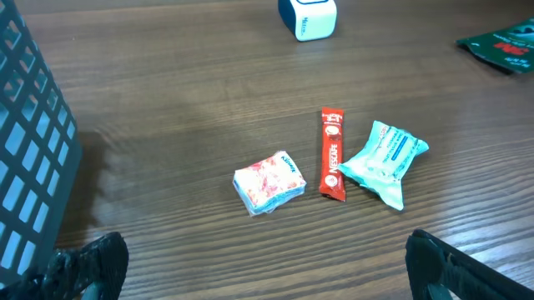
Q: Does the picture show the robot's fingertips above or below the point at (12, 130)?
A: Below
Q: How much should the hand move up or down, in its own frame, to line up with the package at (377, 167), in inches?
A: 3 inches down
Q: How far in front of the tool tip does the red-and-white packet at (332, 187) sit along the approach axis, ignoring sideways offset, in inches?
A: 8 inches
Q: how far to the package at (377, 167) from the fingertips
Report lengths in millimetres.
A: 260 millimetres
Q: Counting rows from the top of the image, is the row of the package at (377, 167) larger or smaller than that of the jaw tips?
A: Smaller
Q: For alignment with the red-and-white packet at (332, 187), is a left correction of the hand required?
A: No
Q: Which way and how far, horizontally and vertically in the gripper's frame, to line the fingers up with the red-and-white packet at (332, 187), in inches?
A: 3 inches to the right; 4 inches down
